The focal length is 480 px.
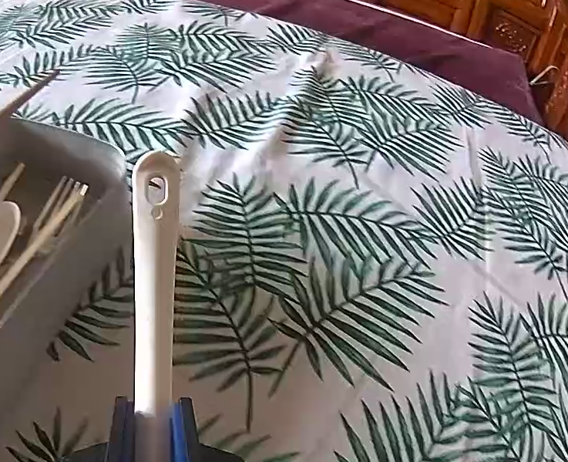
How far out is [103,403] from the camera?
0.708 ft

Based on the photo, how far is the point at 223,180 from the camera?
0.34m

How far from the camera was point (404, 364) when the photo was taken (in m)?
0.27

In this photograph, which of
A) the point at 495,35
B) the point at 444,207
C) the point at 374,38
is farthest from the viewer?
the point at 495,35

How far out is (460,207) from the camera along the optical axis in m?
0.39

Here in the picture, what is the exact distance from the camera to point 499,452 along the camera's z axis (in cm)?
24.6

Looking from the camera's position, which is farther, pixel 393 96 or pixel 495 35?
pixel 495 35

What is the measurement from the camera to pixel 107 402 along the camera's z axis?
21.7cm

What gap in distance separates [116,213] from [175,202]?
12.9 centimetres

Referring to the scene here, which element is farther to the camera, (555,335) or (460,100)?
(460,100)

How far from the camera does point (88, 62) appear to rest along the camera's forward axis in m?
0.44

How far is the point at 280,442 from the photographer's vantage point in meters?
0.22

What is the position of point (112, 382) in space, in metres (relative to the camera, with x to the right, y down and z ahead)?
(-0.087, 0.078, 0.225)

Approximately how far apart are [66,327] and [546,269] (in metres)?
0.37

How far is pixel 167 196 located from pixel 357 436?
0.550 feet

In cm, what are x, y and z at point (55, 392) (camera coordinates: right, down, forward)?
(-11.5, 8.3, 21.2)

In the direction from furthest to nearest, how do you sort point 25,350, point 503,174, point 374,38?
point 374,38
point 503,174
point 25,350

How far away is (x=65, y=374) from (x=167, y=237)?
0.430ft

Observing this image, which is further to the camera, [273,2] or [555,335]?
[273,2]

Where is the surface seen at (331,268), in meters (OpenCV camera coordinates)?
(0.031, 0.023, 0.310)

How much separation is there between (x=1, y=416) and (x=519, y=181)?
0.48 meters

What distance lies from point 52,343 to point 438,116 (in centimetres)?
43.6

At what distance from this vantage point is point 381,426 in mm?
243
